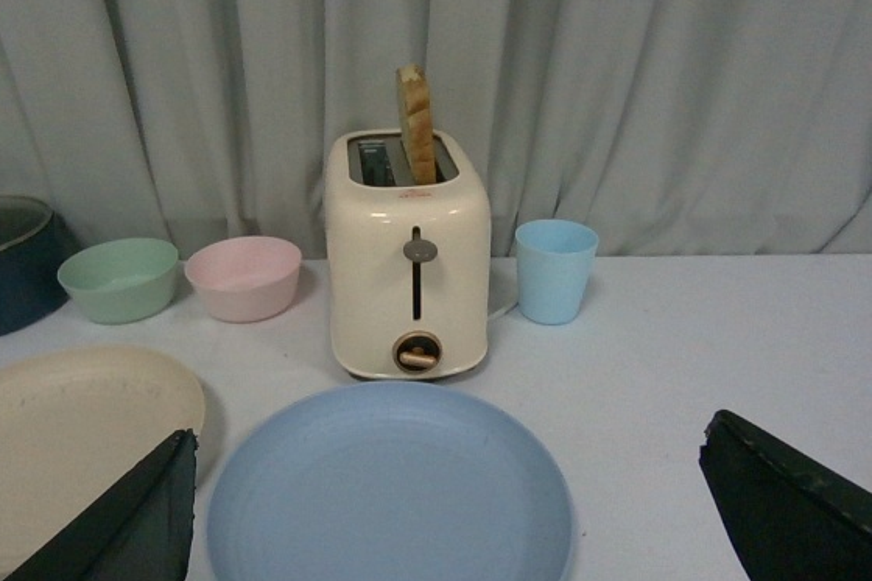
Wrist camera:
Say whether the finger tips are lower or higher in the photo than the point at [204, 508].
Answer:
In the photo, the finger tips appear higher than the point at [204, 508].
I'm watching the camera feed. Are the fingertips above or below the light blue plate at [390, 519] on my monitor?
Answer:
The fingertips appear above the light blue plate at [390, 519] in the photo.
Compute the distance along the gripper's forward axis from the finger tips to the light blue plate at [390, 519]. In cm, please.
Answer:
About 20 centimetres along the axis.
